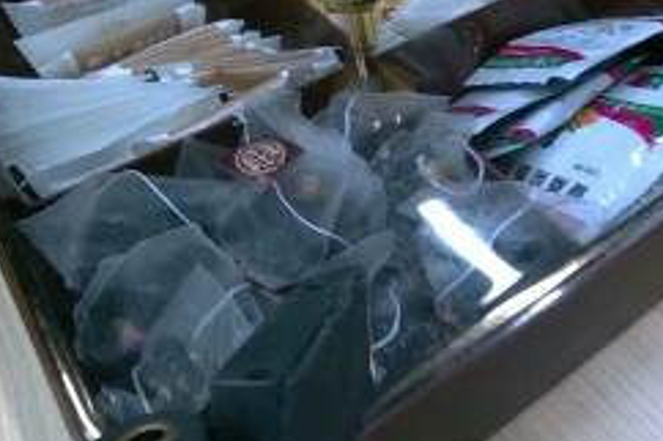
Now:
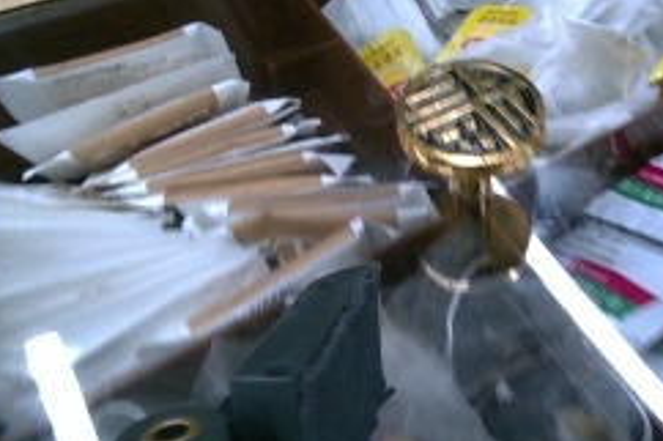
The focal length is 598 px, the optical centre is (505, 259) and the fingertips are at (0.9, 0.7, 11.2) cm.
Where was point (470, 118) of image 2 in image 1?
out of view
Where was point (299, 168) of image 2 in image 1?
[243, 51]
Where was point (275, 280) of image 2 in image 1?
[227, 107]
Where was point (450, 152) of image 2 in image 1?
out of view
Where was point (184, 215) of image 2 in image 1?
[160, 75]
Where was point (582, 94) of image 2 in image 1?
[454, 1]
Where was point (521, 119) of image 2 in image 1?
out of view
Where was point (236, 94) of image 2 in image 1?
[195, 15]
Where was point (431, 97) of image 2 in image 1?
out of view
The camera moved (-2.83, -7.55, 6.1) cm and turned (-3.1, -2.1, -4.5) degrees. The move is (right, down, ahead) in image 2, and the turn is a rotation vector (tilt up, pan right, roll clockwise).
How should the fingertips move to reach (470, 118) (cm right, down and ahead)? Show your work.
Match in image 1: out of view, so can't triangulate
Estimated depth ≈ 13.0 cm
Right of the camera = (x - centre x) × depth / focal length = (470 - 505) × 13.0 / 598 = -0.8 cm
Down from the camera = (y - centre y) × depth / focal length = (118 - 259) × 13.0 / 598 = -3.1 cm
From the fingertips = (right, down, depth) - fingertips = (-0.8, -3.1, 13.0) - (0.9, 0.7, 11.2) = (-1.7, -3.8, 1.8) cm
Between the fingers? no
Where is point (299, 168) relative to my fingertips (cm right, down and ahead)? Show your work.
Match in image 1: (243, 51)
Lens distortion: small
Without the rotation = (243, 51) rotated by (3.1, 2.1, 4.5) degrees = (282, -2)
Disparity in y = -2 - 168 = -170 px
Pixels from centre = -2 - 259 = -261 px
Depth = (focal length × move down - pixels from centre × move ahead) / disparity = (598 × (-7.55) - (-261) × 6.1) / (-170) = (-4514.9 - (-1592.1)) / (-170) = -2922.8 / (-170) = 17.2 cm
Right of the camera = (x - centre x) × depth / focal length = (299 - 505) × 17.2 / 598 = -5.9 cm
Down from the camera = (y - centre y) × depth / focal length = (168 - 259) × 17.2 / 598 = -2.6 cm
From the fingertips = (right, down, depth) - fingertips = (-5.9, -2.6, 17.2) - (0.9, 0.7, 11.2) = (-6.8, -3.3, 6.0) cm
Between the fingers? no
